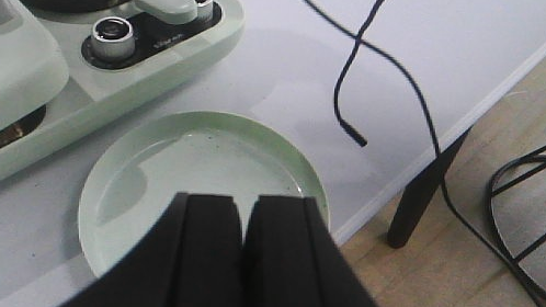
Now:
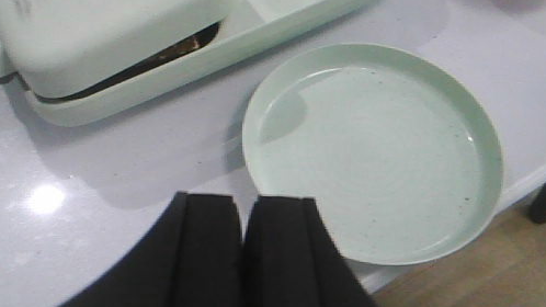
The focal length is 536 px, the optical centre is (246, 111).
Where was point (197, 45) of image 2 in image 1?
[22, 132]
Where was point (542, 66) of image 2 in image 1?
[357, 116]
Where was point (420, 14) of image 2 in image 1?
[250, 78]
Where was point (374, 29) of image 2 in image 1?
[209, 95]
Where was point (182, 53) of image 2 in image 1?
[5, 142]
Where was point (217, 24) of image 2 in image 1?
[42, 109]
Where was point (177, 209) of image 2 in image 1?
on the gripper
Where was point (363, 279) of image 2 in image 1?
out of view
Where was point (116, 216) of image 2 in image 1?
out of view
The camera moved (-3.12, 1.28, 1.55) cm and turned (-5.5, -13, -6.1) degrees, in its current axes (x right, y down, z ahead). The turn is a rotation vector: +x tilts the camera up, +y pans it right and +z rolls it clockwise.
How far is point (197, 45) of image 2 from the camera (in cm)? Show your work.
Match in image 1: (22, 132)
Lens distortion: small
Without the rotation = (22, 132) rotated by (5.5, 13, 6.1) degrees = (156, 64)
Parallax in x = 156 − 197 = -41 px
Pixels from centre = 156 − 246 = -90 px
Depth = (focal length × move right − pixels from centre × move ahead) / parallax = (536 × (-3.12) − (-90) × 1.55) / (-41) = (-1672.32 − (-139.5)) / (-41) = -1532.82 / (-41) = 37.4 cm
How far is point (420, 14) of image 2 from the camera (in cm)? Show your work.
Match in image 1: (250, 78)
Lens distortion: small
Without the rotation = (250, 78) rotated by (5.5, 13, 6.1) degrees = (381, 31)
Parallax in x = 381 − 420 = -39 px
Pixels from centre = 381 − 246 = 135 px
Depth = (focal length × move right − pixels from centre × move ahead) / parallax = (536 × (-3.12) − 135 × 1.55) / (-39) = (-1672.32 − 209.25) / (-39) = -1881.57 / (-39) = 48.2 cm
